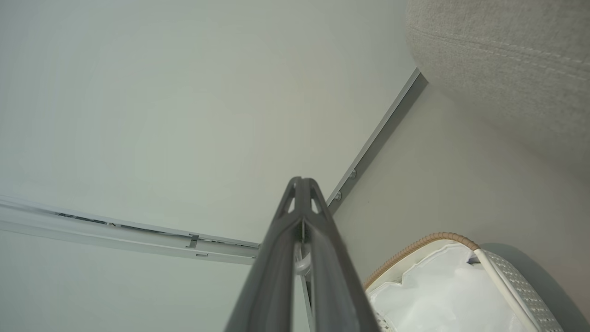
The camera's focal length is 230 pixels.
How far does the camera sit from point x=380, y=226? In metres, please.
0.664m
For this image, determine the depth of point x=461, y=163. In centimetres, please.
49.7cm
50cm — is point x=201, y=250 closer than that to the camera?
nope
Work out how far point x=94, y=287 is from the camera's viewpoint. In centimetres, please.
53.6cm
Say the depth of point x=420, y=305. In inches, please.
16.8in
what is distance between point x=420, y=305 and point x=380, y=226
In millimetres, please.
255mm
